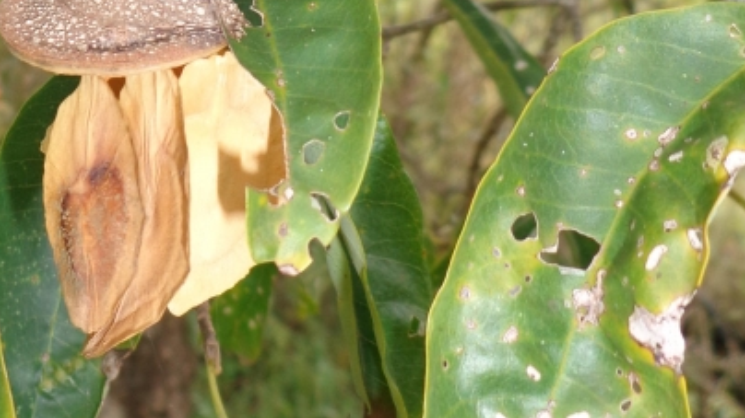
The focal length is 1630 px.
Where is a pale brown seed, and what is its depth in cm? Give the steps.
Position in the image: (157, 203)
Edge pixels: (135, 336), (161, 70)
Apparent size = √((161 - 135)² + (336 - 70)²) = 267 px
True size ≈ 5.0 cm
Depth = focal length · true size / apparent size = 1630 · 5.0 / 267 = 30.5 cm
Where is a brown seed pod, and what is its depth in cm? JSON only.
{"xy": [113, 2], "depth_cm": 29.5}
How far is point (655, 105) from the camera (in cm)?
29.7
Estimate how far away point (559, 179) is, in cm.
29.6
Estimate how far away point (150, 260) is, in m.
0.303
